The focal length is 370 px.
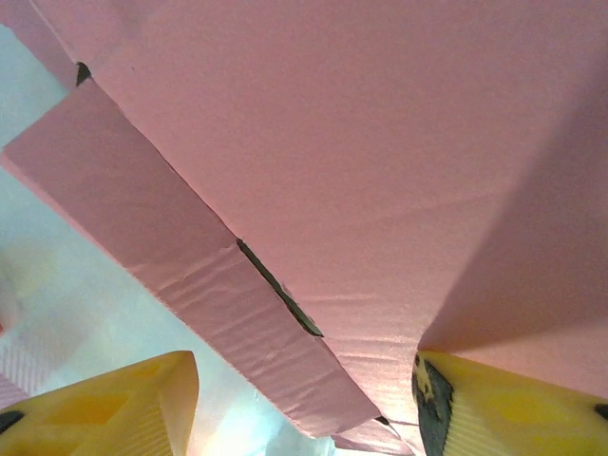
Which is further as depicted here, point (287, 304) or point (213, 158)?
point (287, 304)

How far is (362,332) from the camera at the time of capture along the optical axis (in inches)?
3.92

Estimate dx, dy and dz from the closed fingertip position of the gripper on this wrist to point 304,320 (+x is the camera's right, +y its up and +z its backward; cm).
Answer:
(0.0, 0.9, -1.4)

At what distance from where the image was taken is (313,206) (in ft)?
0.251

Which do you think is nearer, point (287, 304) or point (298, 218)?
point (298, 218)

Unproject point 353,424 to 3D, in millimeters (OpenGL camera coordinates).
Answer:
(19, -70, -133)

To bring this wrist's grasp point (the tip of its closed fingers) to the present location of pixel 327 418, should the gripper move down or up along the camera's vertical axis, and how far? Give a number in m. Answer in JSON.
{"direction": "down", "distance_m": 0.031}

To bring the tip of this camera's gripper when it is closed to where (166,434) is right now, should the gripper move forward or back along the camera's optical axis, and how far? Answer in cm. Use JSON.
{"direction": "back", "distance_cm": 1.9}

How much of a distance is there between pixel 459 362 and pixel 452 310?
0.011m

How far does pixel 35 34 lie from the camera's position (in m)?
0.088

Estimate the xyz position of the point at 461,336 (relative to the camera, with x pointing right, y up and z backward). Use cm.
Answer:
(3.7, -2.5, -8.6)

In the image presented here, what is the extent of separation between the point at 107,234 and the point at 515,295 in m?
0.092

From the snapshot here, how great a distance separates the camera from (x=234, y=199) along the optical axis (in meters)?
0.084

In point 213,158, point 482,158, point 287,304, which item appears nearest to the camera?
point 482,158

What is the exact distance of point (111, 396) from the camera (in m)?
0.071

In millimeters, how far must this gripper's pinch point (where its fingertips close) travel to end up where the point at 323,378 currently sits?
30

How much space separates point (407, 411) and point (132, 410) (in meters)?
0.088

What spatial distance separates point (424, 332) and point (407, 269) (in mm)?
21

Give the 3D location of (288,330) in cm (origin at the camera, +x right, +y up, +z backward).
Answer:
(-0.3, -2.9, -10.9)

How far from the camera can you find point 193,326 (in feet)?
0.350

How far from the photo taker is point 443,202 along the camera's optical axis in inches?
2.55

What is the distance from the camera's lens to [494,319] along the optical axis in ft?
0.256

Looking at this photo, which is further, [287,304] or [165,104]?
[287,304]

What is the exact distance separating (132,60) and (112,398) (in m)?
0.065

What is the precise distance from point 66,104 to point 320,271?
0.216ft

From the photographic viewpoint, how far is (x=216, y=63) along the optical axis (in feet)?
0.210

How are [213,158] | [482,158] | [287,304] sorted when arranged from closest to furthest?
[482,158] < [213,158] < [287,304]
